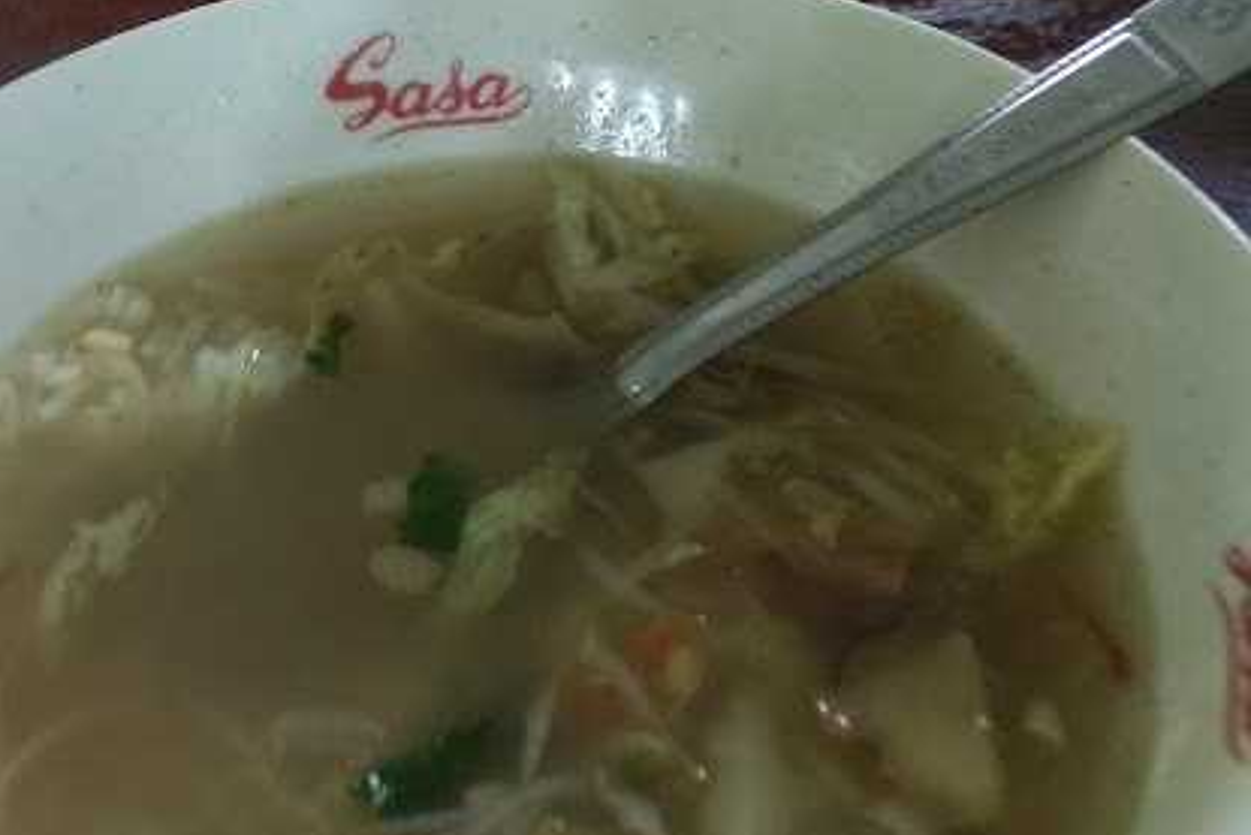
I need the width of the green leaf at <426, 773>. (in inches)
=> Approx. 0.3 in.
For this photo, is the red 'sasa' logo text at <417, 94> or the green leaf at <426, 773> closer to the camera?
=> The green leaf.
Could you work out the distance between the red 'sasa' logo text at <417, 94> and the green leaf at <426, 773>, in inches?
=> Approx. 4.4 in.
